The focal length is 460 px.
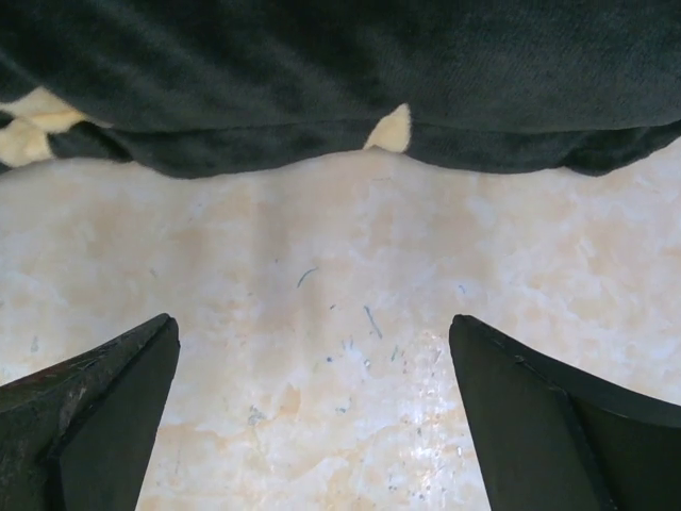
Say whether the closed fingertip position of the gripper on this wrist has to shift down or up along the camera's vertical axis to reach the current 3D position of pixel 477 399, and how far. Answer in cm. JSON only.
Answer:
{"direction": "down", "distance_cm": 1.8}

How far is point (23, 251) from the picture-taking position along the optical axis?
0.306m

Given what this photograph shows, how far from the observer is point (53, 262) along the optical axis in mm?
306

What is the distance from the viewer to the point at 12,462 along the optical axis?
6.8cm

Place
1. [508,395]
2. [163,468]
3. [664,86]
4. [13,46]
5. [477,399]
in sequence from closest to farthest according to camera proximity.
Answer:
[508,395], [477,399], [13,46], [664,86], [163,468]

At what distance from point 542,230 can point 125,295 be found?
0.966ft

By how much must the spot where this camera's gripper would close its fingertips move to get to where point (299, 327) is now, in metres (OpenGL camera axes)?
(-0.020, -0.027, -0.164)

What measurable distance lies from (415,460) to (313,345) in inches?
4.05

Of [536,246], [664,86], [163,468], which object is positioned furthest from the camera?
[536,246]

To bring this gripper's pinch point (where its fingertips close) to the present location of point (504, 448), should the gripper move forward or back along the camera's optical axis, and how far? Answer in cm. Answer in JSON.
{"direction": "back", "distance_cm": 4.1}

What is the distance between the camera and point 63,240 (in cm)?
30.8

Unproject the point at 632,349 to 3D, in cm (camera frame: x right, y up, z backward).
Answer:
(20.6, -6.6, -32.6)

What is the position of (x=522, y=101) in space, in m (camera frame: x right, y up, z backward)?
(0.096, 0.081, -0.243)

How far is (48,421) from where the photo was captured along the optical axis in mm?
77

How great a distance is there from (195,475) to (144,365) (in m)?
0.218

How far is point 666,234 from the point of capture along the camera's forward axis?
1.106ft

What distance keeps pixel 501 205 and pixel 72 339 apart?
31.0 cm

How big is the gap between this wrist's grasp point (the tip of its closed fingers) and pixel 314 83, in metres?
0.139

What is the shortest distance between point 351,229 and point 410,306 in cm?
6.7

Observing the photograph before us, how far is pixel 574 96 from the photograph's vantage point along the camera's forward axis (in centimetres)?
23.5

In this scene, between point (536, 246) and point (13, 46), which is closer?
point (13, 46)

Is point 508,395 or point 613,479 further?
point 508,395

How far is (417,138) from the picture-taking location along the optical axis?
0.958 ft

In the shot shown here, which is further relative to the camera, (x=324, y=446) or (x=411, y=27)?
(x=324, y=446)

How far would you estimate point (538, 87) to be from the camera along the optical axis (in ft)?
0.757

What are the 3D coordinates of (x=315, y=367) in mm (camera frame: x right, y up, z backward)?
(-17, -76, -310)

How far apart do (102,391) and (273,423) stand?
0.225m
